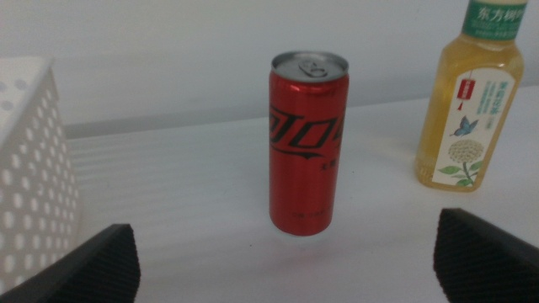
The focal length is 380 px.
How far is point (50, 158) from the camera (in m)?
0.271
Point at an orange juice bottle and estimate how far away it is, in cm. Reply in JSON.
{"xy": [469, 100], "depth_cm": 31.8}
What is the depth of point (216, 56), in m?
0.503
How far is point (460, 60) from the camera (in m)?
0.312
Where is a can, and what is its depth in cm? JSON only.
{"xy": [306, 143], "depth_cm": 27.0}
